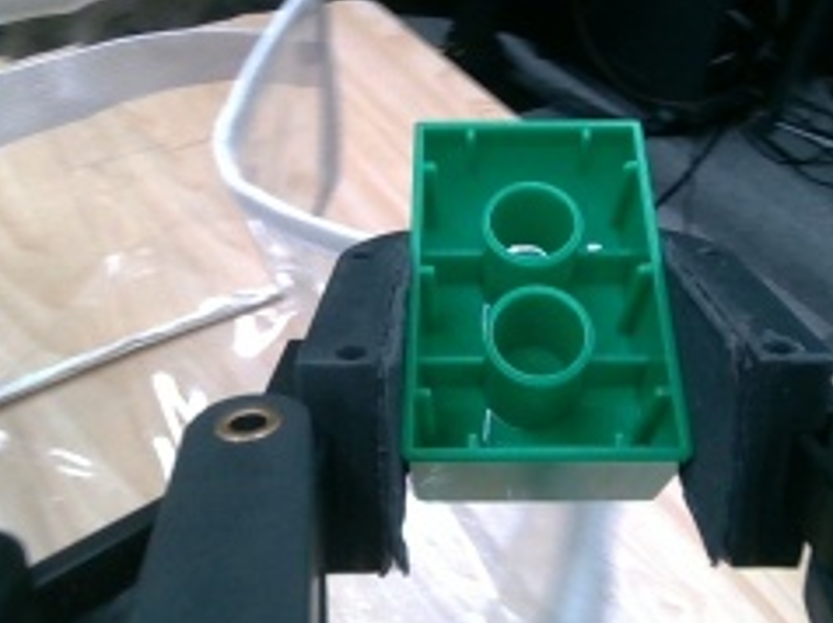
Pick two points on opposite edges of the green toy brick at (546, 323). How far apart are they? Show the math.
True size ≈ 5.4 cm
Endpoints: (546, 124), (546, 498)
Size in pixels = 498 - 124 = 374 px
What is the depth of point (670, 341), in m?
0.090
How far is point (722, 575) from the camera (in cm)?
33.9
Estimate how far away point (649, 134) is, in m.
1.795
